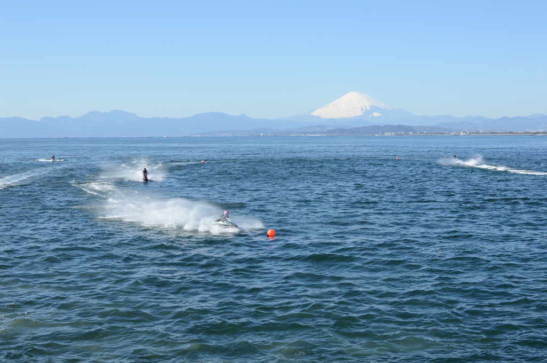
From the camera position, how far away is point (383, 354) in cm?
1595

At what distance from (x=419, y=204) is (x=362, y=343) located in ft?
103

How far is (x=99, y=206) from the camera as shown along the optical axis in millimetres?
44656

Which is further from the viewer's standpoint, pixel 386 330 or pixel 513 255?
pixel 513 255

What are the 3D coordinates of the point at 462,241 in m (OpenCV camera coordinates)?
(13.15, 4.17, 30.34)

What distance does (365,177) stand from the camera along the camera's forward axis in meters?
72.2

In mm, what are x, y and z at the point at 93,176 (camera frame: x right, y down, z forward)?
(-29976, -757, 72875)

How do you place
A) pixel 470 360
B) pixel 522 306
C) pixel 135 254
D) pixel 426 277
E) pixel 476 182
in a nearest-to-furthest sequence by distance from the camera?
pixel 470 360
pixel 522 306
pixel 426 277
pixel 135 254
pixel 476 182

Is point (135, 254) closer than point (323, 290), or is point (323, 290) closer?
point (323, 290)

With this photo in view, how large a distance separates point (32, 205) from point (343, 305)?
3827cm

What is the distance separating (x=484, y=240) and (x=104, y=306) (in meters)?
24.9

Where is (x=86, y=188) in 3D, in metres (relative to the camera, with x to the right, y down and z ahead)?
(-25.13, 0.90, 58.66)

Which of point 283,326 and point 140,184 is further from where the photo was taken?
point 140,184

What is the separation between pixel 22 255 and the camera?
90.6 feet

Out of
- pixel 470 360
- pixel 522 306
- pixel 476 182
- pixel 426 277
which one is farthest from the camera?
pixel 476 182

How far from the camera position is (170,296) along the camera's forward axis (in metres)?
21.3

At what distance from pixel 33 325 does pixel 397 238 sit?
75.9 feet

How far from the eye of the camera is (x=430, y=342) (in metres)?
16.8

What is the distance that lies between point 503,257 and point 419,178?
148 ft

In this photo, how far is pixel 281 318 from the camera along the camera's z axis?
18.7 metres

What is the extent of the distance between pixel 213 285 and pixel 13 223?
23594 mm

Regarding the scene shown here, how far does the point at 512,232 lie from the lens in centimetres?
3281

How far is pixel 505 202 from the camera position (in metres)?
45.7
